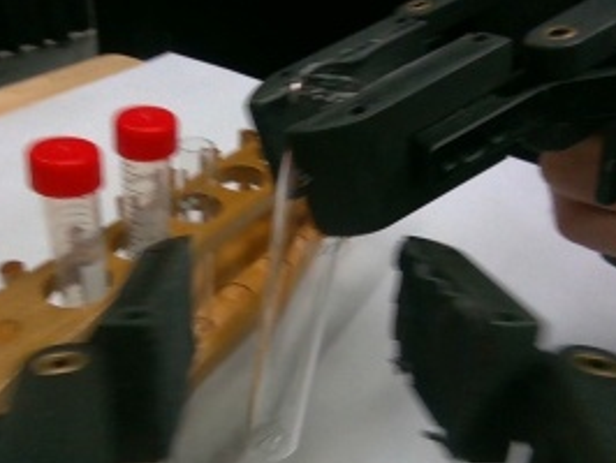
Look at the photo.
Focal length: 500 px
The width of the cap located at (63,158) is 1.8 cm.
